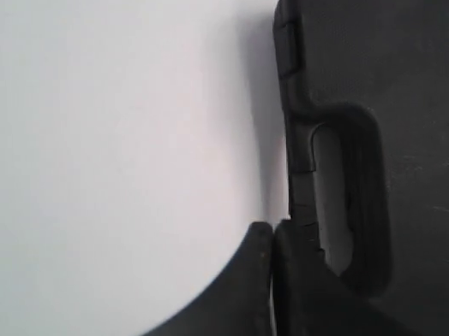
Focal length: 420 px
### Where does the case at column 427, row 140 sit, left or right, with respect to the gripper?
right

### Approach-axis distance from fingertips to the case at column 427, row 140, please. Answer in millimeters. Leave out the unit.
138

